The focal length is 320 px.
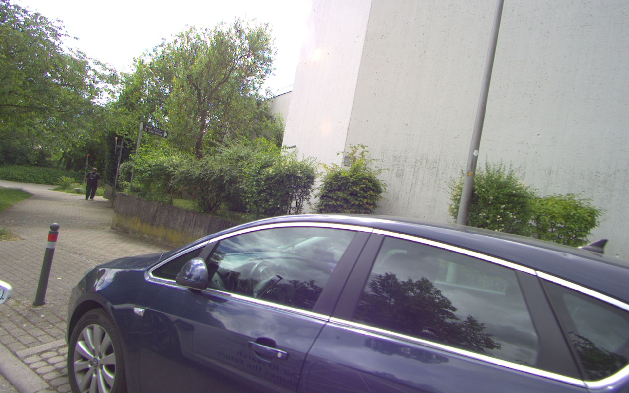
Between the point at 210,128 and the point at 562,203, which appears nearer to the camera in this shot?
the point at 562,203

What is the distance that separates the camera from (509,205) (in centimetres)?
448

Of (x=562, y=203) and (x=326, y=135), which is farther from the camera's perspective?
(x=326, y=135)

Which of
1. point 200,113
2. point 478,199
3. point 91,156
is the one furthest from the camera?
point 91,156

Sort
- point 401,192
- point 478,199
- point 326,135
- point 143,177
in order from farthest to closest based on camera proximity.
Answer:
point 143,177, point 326,135, point 401,192, point 478,199

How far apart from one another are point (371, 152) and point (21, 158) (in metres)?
33.6

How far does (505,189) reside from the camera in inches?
178

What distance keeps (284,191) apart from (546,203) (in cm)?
422

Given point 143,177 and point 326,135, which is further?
point 143,177

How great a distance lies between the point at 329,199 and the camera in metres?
6.04

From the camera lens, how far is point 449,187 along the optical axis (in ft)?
20.3

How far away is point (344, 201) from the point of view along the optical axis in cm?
590

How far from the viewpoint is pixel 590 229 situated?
14.7 ft

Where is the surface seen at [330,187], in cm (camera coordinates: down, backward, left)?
(-31, -596, -27)

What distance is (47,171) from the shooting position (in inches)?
1100

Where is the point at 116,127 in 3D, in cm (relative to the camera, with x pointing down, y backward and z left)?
(-232, -997, 614)

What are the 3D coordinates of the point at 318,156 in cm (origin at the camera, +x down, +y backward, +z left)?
(-115, -791, -5)

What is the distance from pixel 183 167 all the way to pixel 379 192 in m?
5.16

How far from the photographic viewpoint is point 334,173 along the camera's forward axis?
6.00 meters

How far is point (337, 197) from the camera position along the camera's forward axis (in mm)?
5907

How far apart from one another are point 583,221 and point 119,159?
1730 centimetres

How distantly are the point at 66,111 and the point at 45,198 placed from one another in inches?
324

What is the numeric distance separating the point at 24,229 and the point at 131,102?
33.7ft
